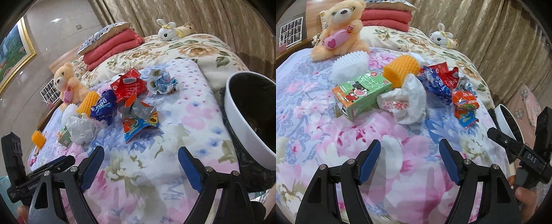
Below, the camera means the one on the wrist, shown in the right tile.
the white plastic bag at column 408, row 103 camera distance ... 13.6 cm.
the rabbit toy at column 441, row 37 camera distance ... 63.6 cm.
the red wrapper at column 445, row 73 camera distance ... 23.5 cm.
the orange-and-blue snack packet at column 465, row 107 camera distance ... 19.9 cm.
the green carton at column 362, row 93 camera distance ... 13.4 cm.
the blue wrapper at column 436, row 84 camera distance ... 18.2 cm.
